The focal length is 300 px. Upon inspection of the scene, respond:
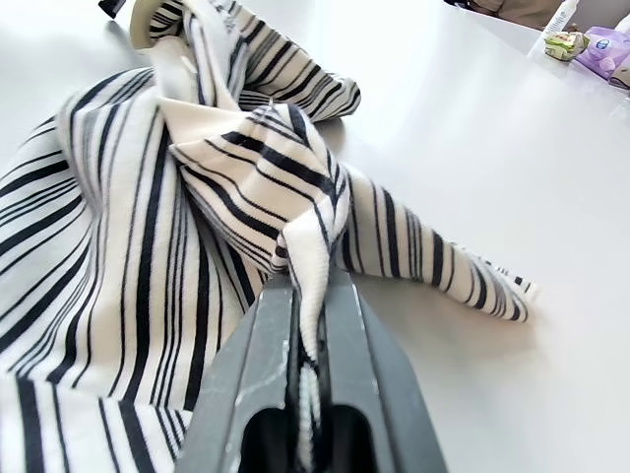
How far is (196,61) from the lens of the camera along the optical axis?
0.469 feet

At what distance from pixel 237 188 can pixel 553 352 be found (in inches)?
6.38

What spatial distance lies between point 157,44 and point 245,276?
0.15m

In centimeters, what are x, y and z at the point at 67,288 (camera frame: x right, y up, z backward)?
(-8.7, -1.2, -10.6)

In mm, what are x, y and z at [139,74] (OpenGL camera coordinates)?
(-97, 101, -167)

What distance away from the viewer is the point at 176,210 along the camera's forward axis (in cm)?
11.3

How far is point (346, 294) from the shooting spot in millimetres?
73

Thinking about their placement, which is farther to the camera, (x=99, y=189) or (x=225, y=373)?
(x=99, y=189)

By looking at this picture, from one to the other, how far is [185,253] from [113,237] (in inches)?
1.01

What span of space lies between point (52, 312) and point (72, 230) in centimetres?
3.7

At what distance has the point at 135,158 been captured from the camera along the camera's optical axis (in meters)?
0.12

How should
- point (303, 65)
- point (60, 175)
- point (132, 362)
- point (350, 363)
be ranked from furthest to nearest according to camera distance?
point (303, 65), point (60, 175), point (132, 362), point (350, 363)

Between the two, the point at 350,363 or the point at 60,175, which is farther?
the point at 60,175

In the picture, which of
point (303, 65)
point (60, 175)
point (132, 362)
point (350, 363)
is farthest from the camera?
point (303, 65)

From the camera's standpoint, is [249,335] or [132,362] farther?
[132,362]

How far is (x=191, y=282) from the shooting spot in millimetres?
109

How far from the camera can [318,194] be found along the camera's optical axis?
9.5 centimetres

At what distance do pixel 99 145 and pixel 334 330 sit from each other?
0.400 feet

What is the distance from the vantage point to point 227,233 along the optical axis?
109mm

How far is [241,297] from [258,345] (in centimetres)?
5.3

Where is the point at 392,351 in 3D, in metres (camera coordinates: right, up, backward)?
(0.017, -0.020, -0.064)

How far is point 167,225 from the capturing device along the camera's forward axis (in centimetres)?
11.0

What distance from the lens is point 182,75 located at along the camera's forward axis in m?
0.14
